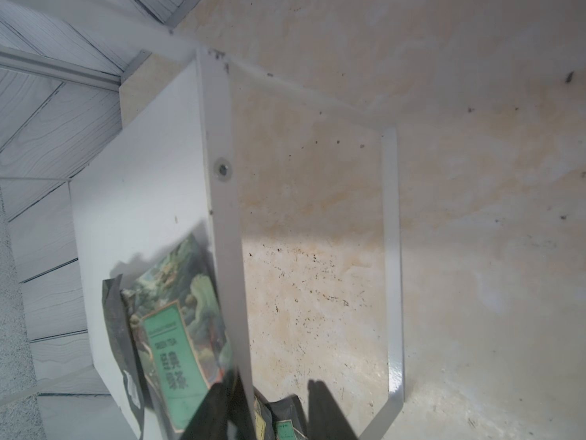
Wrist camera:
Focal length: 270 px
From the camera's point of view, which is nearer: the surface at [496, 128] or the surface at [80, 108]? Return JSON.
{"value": "surface at [496, 128]"}
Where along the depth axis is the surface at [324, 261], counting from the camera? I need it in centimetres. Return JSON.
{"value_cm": 25.9}
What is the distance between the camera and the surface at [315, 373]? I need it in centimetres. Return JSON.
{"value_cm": 27.6}
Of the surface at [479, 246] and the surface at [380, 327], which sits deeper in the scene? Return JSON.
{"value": "surface at [380, 327]"}
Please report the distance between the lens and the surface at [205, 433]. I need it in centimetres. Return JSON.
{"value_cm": 6.4}
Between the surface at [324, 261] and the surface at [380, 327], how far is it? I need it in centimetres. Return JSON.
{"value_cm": 7.2}
